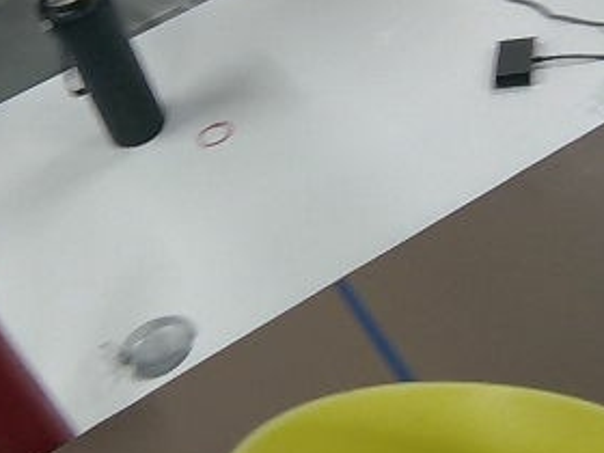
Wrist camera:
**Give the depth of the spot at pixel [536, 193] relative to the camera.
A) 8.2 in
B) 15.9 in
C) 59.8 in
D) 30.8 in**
D) 30.8 in

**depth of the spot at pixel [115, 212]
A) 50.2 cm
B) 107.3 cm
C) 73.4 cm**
B) 107.3 cm

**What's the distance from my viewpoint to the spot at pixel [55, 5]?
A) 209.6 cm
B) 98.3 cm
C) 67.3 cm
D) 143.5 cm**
B) 98.3 cm

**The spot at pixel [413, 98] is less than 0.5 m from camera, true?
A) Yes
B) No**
B) No

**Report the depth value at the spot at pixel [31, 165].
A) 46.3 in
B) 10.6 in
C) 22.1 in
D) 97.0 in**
A) 46.3 in

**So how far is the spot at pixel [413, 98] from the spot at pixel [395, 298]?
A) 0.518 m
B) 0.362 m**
B) 0.362 m

